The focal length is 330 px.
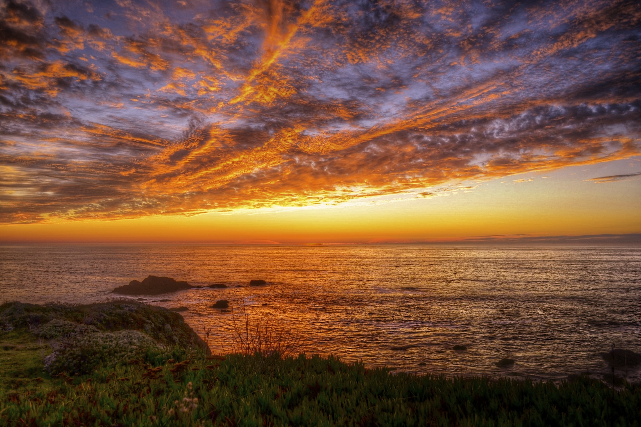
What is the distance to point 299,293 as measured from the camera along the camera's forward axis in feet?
144

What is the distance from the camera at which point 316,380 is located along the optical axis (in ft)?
22.4

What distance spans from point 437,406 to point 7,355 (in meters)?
11.2

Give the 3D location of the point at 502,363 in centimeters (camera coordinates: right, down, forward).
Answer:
(961, 794, 1722)

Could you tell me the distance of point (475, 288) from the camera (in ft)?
150

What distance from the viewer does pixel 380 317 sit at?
94.3 ft

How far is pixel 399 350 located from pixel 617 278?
57.7 meters

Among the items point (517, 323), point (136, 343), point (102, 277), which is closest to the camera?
point (136, 343)

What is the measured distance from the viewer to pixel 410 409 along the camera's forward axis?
5070mm

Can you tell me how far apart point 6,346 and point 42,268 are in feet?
279

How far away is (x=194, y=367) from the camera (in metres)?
7.52

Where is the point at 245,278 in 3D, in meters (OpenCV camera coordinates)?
(-14.23, 12.44, 61.91)

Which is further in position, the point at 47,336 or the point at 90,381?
the point at 47,336

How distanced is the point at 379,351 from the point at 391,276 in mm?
43919

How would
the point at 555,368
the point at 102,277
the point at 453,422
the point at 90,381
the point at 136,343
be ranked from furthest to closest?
the point at 102,277
the point at 555,368
the point at 136,343
the point at 90,381
the point at 453,422

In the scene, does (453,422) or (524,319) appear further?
(524,319)

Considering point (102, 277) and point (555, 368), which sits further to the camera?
point (102, 277)

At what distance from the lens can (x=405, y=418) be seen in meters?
4.89

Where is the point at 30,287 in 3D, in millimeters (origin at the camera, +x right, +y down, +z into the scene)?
(-39820, 10138, 44688)

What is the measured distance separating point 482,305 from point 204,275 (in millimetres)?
52332

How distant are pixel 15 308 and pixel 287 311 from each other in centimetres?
2223

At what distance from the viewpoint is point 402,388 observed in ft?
20.4

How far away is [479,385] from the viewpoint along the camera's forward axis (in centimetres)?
633
